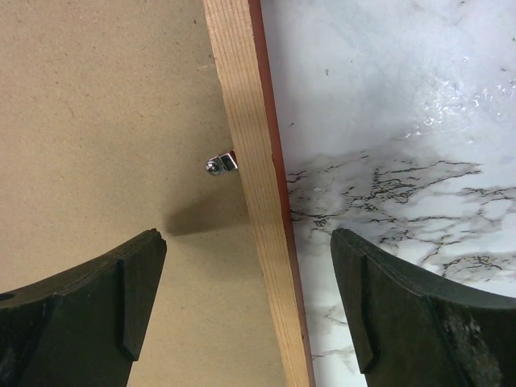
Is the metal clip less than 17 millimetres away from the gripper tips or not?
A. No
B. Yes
A. No
